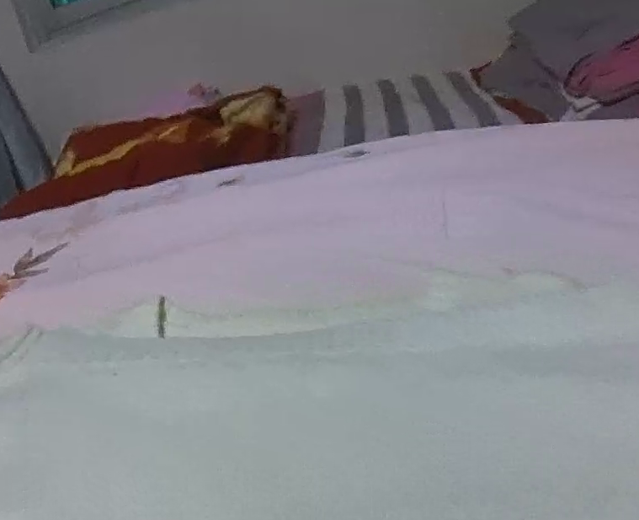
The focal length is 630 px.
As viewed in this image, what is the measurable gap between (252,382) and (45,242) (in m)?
0.28

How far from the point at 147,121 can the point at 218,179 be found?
1089 millimetres

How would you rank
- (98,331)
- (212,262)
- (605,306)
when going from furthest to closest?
(212,262) → (98,331) → (605,306)

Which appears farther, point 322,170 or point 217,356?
point 322,170

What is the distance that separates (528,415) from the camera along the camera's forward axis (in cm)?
22.8

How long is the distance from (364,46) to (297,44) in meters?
0.19

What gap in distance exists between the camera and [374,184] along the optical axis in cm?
43.7

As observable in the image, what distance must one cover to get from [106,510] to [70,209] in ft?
1.22

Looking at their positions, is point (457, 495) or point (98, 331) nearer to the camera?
point (457, 495)

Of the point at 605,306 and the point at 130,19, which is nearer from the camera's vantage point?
the point at 605,306

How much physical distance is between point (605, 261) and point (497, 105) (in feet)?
3.92

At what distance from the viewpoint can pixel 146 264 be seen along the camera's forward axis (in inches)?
15.80

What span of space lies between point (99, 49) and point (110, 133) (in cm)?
50.0

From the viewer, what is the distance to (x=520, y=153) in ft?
1.46

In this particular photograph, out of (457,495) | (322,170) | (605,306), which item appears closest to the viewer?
(457,495)

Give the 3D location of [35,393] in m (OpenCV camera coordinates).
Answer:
(-0.151, 0.066, 0.304)

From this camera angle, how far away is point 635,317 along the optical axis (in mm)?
267

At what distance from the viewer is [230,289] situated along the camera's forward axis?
353 millimetres

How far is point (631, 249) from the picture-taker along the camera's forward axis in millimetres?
319

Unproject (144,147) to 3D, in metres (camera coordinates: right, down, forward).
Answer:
(-0.365, -0.250, 1.295)

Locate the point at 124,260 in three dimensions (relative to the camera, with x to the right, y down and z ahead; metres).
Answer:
(-0.133, -0.003, 0.416)

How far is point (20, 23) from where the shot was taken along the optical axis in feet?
5.77

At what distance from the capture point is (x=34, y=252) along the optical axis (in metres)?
0.46
